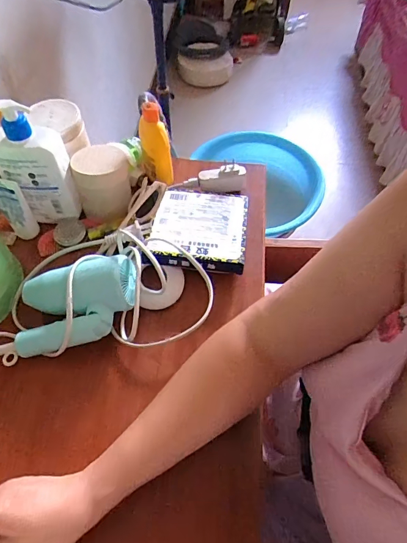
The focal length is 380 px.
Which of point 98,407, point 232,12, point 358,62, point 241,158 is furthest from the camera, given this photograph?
point 232,12

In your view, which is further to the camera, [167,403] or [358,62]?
[358,62]

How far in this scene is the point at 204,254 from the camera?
0.52 m

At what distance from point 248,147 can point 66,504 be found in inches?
36.40

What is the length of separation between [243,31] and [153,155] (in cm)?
216.4

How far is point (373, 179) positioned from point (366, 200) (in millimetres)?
97

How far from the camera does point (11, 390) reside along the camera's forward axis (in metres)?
0.44

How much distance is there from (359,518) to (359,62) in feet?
7.32

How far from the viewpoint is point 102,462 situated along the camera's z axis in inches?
14.15

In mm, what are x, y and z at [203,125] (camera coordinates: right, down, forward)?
(-2, -833, 2179)

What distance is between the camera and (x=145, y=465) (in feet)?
1.19

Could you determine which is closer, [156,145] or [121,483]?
[121,483]

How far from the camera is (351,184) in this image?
1.69 m

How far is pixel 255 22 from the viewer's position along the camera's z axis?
2387mm

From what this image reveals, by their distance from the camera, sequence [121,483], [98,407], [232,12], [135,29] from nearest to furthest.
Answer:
[121,483] → [98,407] → [135,29] → [232,12]

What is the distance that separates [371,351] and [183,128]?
2016 mm

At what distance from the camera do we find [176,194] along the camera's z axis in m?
0.59

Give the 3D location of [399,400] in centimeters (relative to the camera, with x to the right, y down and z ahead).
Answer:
(15.5, 10.1, 30.0)

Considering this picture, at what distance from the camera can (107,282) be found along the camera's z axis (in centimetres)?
45.6

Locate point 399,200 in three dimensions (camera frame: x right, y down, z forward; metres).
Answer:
(0.146, -0.053, 0.284)

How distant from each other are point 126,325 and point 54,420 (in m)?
0.13

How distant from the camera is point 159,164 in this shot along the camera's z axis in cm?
60.3

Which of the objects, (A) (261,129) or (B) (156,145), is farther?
(A) (261,129)
